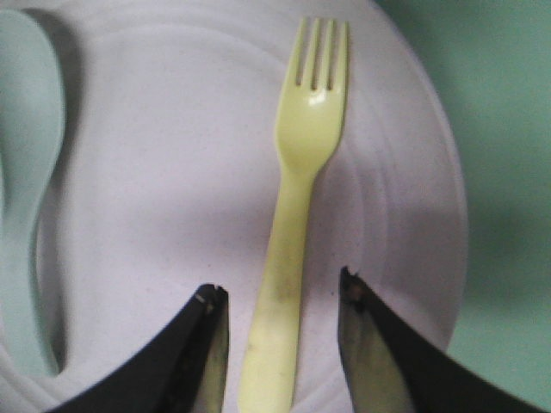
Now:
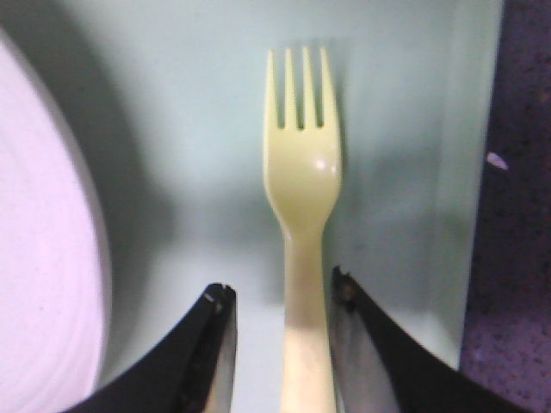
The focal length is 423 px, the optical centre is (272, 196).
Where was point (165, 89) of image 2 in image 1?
[475, 85]
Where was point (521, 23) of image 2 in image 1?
out of view
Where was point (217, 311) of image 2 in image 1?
on the gripper
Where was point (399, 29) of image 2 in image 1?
out of view
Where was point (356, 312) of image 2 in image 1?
on the gripper
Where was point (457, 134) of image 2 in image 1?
out of view
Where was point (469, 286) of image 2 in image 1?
out of view
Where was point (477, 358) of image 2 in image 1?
out of view
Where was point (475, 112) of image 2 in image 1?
out of view
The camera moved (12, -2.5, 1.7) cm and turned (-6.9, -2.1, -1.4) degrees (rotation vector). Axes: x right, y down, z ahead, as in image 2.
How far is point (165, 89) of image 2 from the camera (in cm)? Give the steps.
Match in image 1: (475, 85)
Lens distortion: small
Without the rotation = (475, 85) rotated by (6.9, 2.1, 1.4) degrees = (507, 31)
Shift in x = 507 - 165 = 342 px
Pixels from centre = 507 - 272 = 235 px
Depth = (focal length * move right - pixels from centre * move ahead) / shift = (423 * 12 - 235 * 1.7) / 342 = (5076 - 399.5) / 342 = 4676.5 / 342 = 13.7 cm
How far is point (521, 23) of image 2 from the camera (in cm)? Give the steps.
Match in image 1: out of view, so can't triangulate
Depth ≈ 12.3 cm
